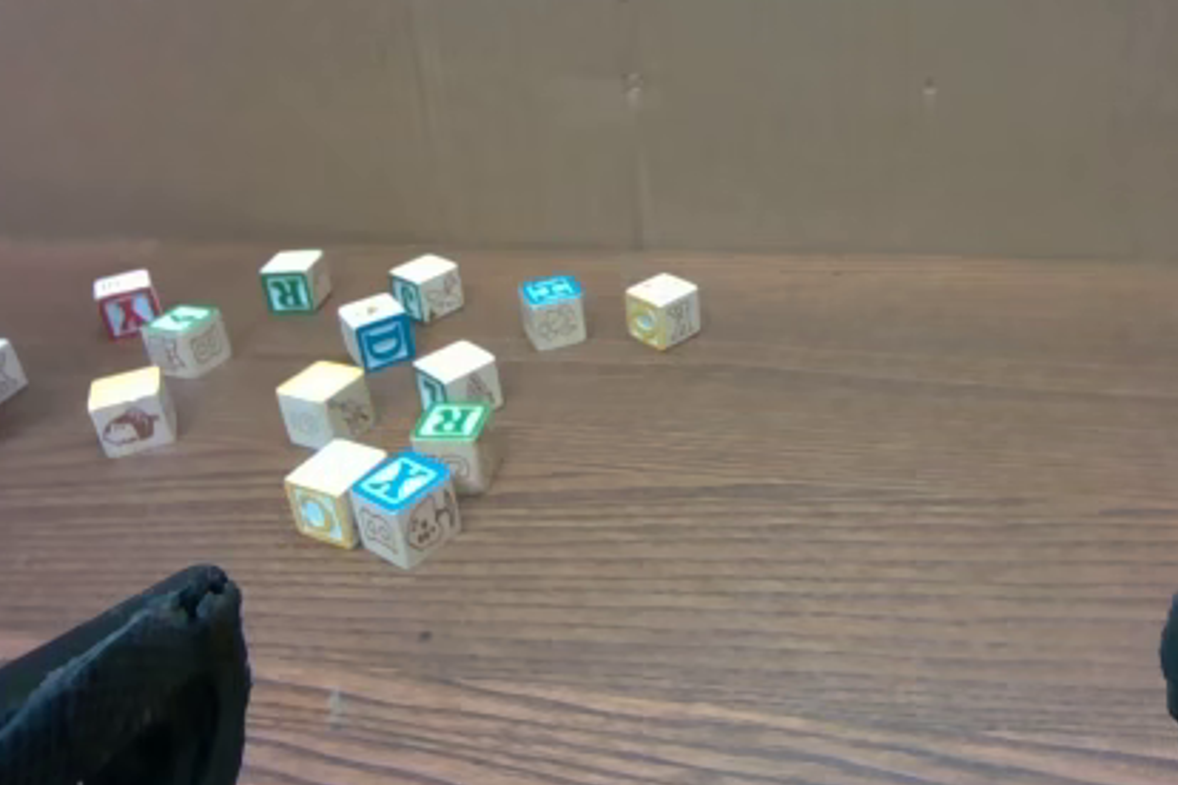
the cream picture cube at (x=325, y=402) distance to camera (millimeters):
434
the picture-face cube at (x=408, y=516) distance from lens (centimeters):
36
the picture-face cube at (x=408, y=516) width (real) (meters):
0.04
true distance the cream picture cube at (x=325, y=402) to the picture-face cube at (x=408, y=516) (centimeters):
10
